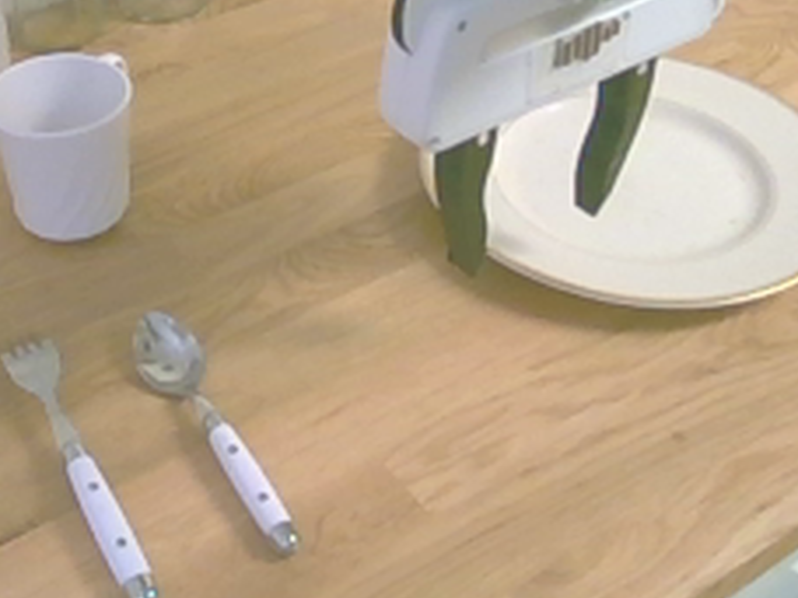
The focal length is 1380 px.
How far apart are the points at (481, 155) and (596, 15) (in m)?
0.083
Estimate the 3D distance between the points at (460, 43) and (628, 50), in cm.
11.6
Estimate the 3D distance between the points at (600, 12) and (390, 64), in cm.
10.7
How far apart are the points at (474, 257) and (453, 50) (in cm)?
13.8
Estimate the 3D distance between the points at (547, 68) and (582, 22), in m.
0.026
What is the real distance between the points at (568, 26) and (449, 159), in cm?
8.5
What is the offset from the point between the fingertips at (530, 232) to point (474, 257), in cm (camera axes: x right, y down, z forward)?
-3.5, 1.1, -3.7
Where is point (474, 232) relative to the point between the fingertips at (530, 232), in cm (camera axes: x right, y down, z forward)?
-3.6, -0.2, -4.8
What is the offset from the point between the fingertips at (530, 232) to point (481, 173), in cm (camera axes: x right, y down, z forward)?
-3.6, -3.1, -6.9
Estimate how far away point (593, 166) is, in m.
0.724
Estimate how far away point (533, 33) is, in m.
0.616
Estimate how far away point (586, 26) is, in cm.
63.1
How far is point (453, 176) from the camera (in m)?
0.663
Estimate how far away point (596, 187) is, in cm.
72.7
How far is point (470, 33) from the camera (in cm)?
58.7
